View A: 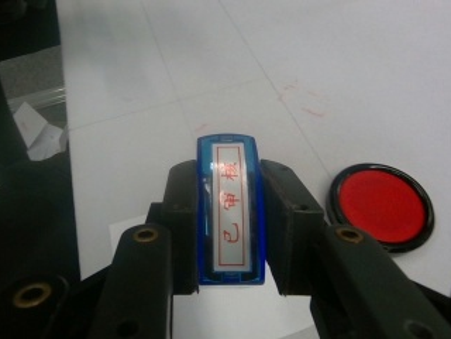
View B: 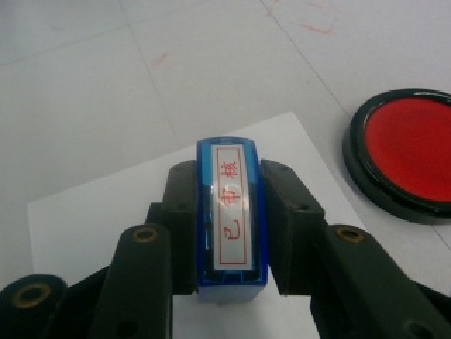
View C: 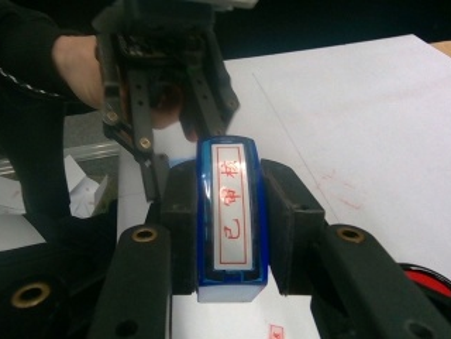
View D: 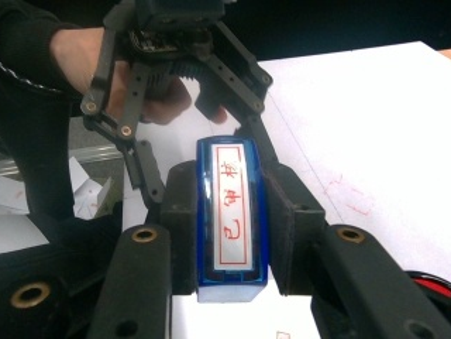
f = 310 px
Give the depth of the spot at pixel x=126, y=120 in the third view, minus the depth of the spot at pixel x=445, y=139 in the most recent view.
-0.197 metres
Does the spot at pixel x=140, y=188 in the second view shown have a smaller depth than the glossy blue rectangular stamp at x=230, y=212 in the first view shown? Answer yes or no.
no
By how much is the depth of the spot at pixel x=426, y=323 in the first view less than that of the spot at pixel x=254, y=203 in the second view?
0.037 metres
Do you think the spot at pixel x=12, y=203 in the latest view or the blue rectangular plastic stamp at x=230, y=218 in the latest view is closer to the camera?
the blue rectangular plastic stamp at x=230, y=218 in the latest view
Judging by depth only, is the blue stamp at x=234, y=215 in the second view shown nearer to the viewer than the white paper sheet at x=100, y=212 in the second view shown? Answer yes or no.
yes
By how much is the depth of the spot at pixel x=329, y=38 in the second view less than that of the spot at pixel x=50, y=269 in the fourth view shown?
0.065 metres
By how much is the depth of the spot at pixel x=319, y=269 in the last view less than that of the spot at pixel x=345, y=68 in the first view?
0.242 metres
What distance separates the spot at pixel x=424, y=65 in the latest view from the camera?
approximately 0.479 metres
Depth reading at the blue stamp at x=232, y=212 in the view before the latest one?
approximately 0.085 metres
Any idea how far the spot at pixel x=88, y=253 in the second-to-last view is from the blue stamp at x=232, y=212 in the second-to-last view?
approximately 0.272 metres
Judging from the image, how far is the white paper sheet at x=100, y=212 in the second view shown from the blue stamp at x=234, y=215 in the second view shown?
approximately 0.090 metres
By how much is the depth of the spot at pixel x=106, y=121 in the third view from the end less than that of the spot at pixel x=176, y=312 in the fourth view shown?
0.056 metres
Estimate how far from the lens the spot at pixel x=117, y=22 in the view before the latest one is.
approximately 0.168 metres
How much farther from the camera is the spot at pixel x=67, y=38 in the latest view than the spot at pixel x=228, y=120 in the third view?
0.035 metres
